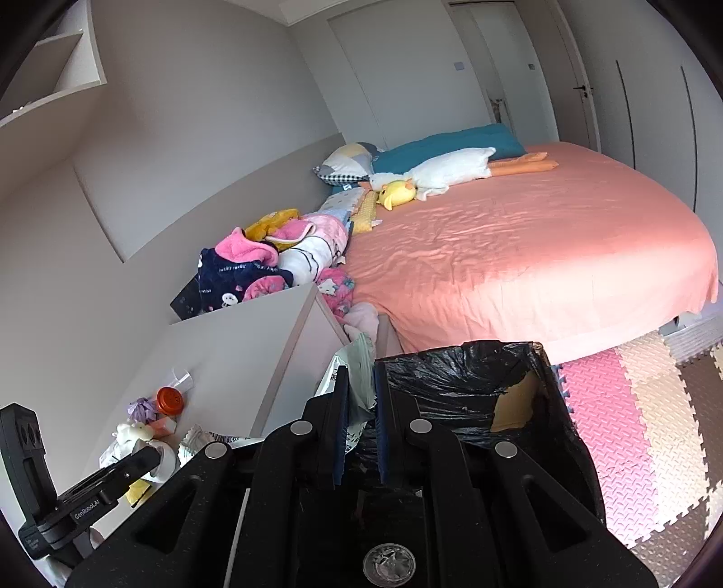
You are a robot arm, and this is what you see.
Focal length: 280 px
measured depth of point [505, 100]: 2682 mm
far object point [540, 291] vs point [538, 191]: point [538, 191]
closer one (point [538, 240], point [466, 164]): point [538, 240]
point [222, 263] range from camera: 676 mm
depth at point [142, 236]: 579 mm
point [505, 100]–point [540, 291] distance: 3720 mm
